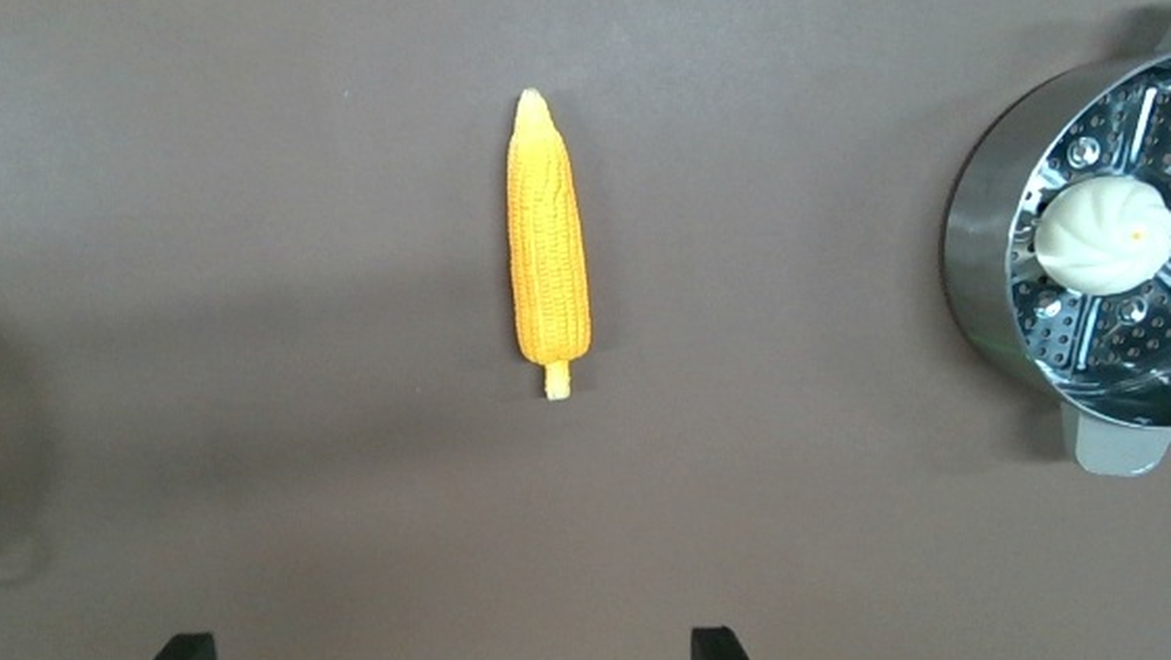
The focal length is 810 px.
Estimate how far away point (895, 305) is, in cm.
57.2
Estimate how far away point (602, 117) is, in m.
0.547
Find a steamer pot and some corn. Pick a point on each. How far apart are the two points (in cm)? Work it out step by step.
Steamer pot: pixel (984, 240), depth ≈ 51.7 cm
Corn: pixel (548, 240), depth ≈ 52.9 cm
Difference across the image ≈ 28.2 cm
Depth difference = 52.9 − 51.7 = 1.2 cm
Distance = √(difference across the image² + depth difference²) = √(28.2² + 1.2²) = 28.2 cm
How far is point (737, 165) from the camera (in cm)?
55.2
